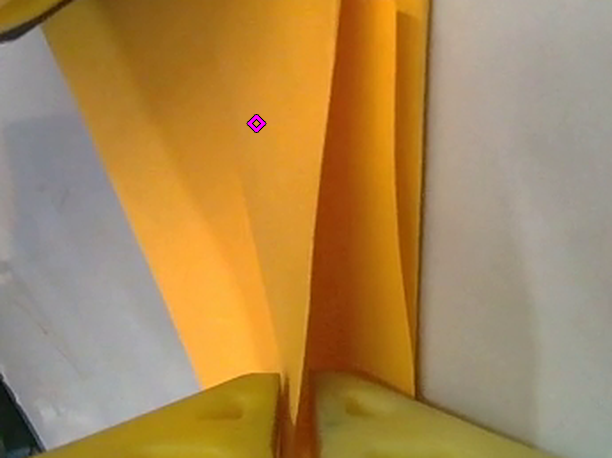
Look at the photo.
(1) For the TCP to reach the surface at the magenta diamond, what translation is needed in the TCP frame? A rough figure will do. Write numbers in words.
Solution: left one centimetre, up three centimetres, forward two centimetres
